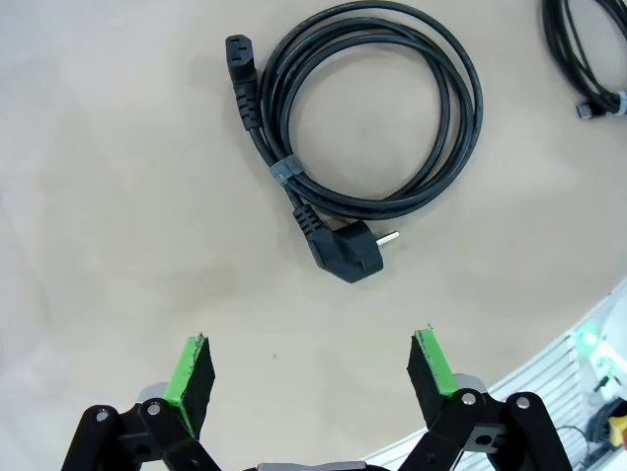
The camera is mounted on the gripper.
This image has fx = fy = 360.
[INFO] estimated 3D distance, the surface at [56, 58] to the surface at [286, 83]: 20 cm
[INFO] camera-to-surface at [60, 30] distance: 21 cm
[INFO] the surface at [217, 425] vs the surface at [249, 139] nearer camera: the surface at [249, 139]
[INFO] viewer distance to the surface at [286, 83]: 22 cm
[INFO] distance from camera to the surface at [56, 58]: 21 cm
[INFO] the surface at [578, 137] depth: 24 cm
